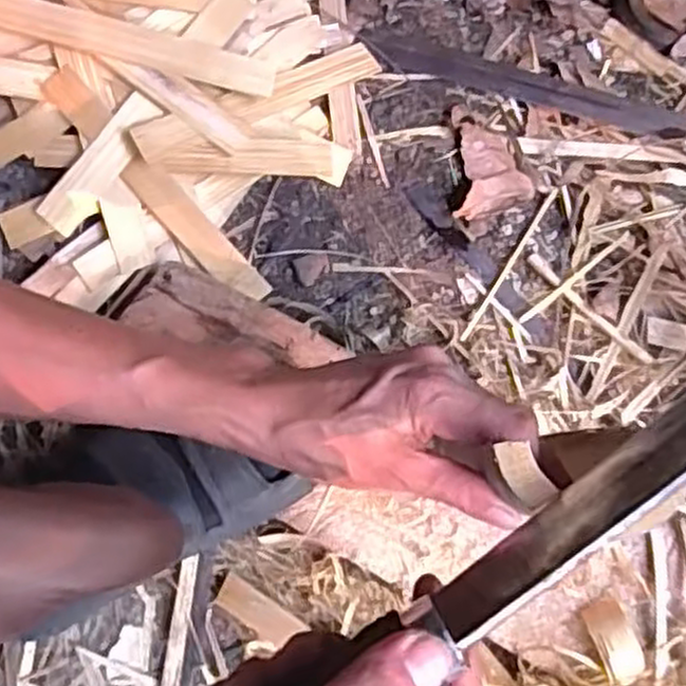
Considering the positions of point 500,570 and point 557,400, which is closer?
point 500,570

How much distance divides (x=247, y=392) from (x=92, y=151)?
0.31 metres

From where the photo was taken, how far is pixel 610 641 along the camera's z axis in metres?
0.51

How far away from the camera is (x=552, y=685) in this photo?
504mm

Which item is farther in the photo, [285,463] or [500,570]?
[285,463]

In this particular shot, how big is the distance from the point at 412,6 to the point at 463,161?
16.3cm

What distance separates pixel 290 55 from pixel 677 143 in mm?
317

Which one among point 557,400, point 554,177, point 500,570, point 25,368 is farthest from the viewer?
point 554,177

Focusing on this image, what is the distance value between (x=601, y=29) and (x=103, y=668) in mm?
632

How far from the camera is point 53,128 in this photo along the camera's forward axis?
595mm

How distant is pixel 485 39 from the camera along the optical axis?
0.67 metres

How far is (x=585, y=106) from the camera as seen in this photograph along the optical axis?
0.64 m

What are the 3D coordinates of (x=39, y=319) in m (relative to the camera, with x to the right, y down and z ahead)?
(-0.139, -0.011, 0.373)

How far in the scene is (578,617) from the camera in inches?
20.32

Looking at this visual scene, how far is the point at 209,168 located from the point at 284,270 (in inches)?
3.76

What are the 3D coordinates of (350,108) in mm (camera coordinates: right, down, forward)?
(6, -193, 649)

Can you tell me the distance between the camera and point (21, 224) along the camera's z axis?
594 mm

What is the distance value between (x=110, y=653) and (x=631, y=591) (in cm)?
34.3

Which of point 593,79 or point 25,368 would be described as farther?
point 593,79

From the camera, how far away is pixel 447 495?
37.8cm

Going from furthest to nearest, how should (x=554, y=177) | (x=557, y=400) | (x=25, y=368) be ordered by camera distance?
(x=554, y=177), (x=557, y=400), (x=25, y=368)

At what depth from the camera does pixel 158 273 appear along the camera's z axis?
0.58 metres

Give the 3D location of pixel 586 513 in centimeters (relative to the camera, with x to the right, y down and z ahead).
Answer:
(8.7, 6.0, 30.1)
